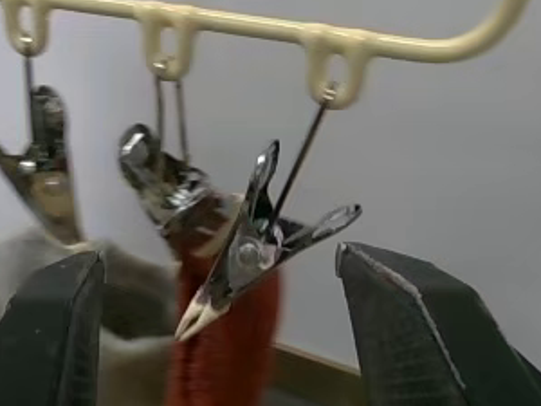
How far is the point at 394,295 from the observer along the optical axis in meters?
0.088

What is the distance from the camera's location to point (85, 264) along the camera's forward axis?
0.299 ft

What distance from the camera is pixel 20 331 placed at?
0.073 m

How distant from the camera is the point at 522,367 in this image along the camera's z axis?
7.3 centimetres

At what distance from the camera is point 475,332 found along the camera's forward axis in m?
0.077

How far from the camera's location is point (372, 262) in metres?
0.098
